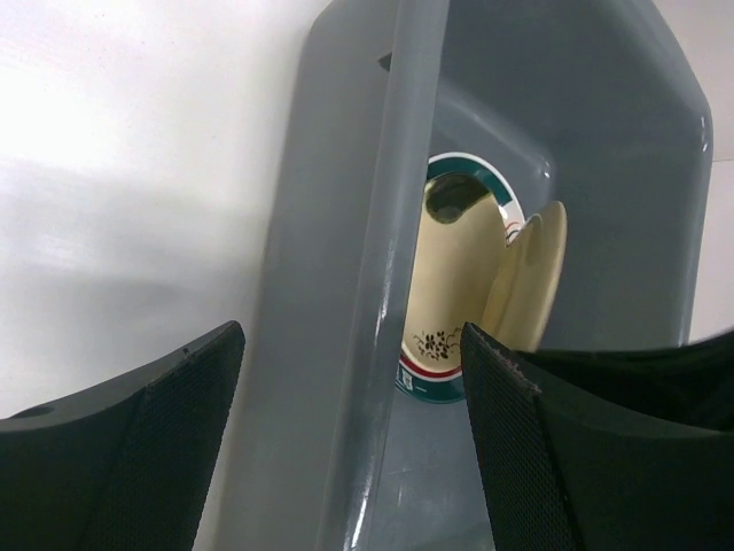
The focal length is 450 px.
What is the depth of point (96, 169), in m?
0.223
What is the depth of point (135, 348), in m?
0.240
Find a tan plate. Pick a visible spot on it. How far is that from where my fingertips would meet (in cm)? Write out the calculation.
Where the fingertips would meet: pixel (348, 330), depth ≈ 14.9 cm
Tan plate: pixel (457, 253), depth ≈ 35.4 cm
Forward = object depth - fingertip depth = 35.4 - 14.9 = 20.5 cm
Right of the fingertips ≈ 7.7 cm
Down from the fingertips ≈ -3.7 cm
Total distance = √(forward² + right² + down²) = √(20.5² + 7.7² + (-3.7)²) = 22.2 cm
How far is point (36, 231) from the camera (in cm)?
20.9
